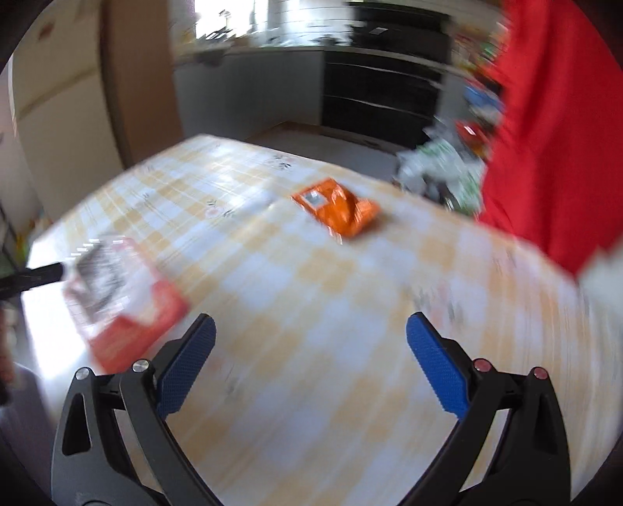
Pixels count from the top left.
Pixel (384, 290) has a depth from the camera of 239mm.
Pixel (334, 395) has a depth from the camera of 166mm.
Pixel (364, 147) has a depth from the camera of 1703mm.
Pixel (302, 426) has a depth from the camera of 148mm.
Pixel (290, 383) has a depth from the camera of 173mm.
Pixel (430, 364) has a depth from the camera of 81mm.
